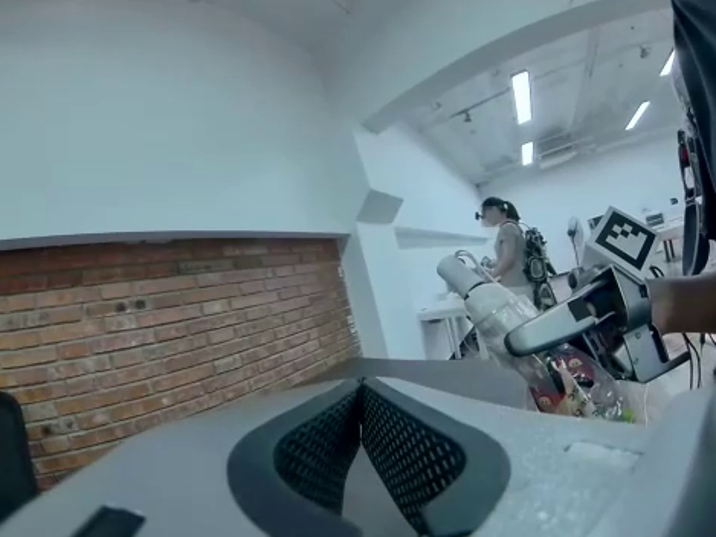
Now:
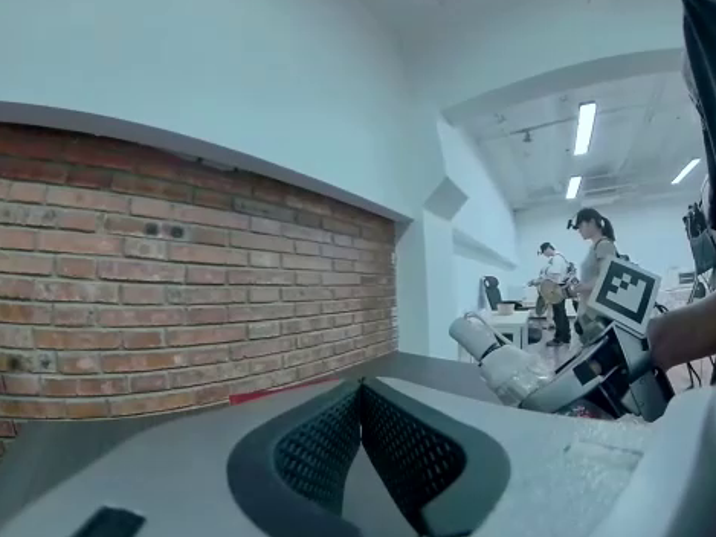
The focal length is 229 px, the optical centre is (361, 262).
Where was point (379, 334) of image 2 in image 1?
[338, 344]
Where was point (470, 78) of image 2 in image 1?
[382, 84]
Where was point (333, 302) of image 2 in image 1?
[286, 327]
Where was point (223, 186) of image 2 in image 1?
[167, 256]
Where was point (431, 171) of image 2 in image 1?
[356, 187]
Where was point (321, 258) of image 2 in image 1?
[266, 292]
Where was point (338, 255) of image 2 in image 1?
[282, 285]
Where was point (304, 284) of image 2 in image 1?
[255, 318]
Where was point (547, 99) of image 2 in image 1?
[480, 77]
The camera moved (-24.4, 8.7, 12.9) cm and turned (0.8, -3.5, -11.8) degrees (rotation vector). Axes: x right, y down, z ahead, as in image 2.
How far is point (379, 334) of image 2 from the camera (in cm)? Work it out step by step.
Same point in image 1: (338, 344)
Lens distortion: small
Corrected for the turn = (338, 344) rotated by (-0.8, 3.5, 11.8) degrees = (335, 342)
Parallax in x = 335 - 379 = -44 px
Pixels from centre = 335 - 361 = -26 px
Depth = (focal length × move right - pixels from centre × move ahead) / parallax = (229 × (-24.4) - (-26) × 12.9) / (-44) = (-5587.6 - (-335.4)) / (-44) = -5252.2 / (-44) = 119.4 cm
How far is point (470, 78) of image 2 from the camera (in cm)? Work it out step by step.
Same point in image 1: (382, 84)
Lens distortion: too large to triangulate
Estimated depth ≈ 114.9 cm
